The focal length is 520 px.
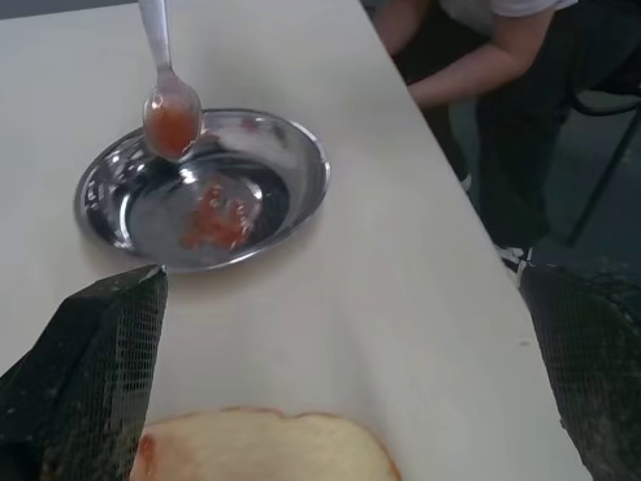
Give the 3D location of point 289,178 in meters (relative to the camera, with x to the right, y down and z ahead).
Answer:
(-0.018, -0.036, 0.299)

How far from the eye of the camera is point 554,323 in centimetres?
9.0

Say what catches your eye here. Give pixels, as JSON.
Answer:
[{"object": "spoon", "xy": [161, 43]}]

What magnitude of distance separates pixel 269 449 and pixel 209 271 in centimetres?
9.1

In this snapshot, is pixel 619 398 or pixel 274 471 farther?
pixel 274 471

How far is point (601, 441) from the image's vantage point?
77 mm

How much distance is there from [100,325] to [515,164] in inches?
39.97

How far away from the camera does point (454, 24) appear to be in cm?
89.2

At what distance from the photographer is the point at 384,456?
18.1 cm

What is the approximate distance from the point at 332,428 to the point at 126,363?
0.127 meters

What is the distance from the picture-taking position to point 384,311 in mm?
242

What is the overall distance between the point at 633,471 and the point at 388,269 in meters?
0.190

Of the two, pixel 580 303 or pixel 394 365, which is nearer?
pixel 580 303

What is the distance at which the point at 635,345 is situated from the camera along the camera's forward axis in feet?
0.225

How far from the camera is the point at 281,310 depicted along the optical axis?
244mm

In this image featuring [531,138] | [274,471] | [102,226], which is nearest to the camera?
[274,471]

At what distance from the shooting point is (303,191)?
28.6 cm

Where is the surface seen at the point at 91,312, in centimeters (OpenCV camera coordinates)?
(-3.2, 1.0, 7.0)
